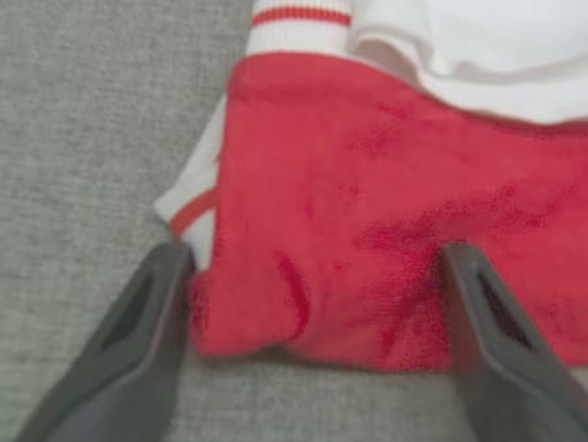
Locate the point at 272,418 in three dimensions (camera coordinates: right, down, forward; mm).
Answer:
(-3, 28, 93)

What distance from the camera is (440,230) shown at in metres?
0.108

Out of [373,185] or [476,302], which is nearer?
[476,302]

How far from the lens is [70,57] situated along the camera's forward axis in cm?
13.5

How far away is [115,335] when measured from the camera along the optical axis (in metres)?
0.086

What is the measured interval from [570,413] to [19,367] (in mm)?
74

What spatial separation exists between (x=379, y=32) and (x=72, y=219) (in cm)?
6.2

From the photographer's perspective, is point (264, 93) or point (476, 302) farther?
point (264, 93)

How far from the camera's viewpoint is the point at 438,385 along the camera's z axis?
0.326 ft

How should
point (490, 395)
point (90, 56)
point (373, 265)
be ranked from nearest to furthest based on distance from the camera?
1. point (490, 395)
2. point (373, 265)
3. point (90, 56)

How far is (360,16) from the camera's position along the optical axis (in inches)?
4.60

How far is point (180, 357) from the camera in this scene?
3.69 inches

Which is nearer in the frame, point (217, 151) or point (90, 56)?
point (217, 151)

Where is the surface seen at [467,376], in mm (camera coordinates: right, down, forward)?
(23, 21, 86)

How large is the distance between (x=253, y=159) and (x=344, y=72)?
2.4cm

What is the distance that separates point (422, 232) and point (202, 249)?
0.036m

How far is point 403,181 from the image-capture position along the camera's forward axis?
4.30 inches

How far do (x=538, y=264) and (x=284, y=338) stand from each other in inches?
1.77

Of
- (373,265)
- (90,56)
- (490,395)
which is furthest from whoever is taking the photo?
(90,56)

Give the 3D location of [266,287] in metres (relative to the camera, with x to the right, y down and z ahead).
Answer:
(-0.004, 0.010, 0.097)

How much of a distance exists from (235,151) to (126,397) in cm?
4.4

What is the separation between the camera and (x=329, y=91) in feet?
0.365

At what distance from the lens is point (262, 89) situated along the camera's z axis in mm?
109
